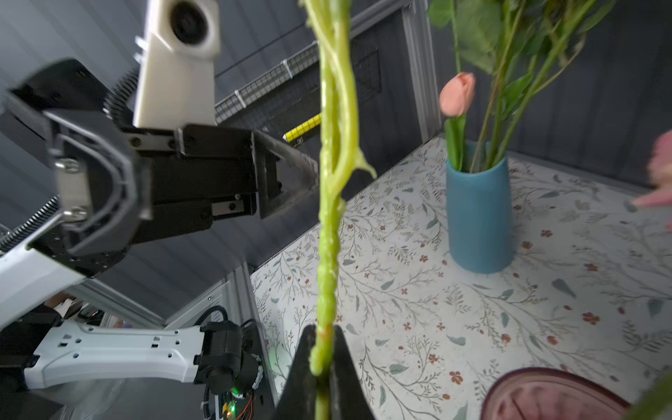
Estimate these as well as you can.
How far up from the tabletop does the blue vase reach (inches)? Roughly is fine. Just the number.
8
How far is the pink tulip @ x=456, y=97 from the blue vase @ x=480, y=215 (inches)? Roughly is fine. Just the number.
7
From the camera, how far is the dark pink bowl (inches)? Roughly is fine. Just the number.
6
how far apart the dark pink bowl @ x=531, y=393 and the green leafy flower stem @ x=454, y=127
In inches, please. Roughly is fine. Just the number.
10
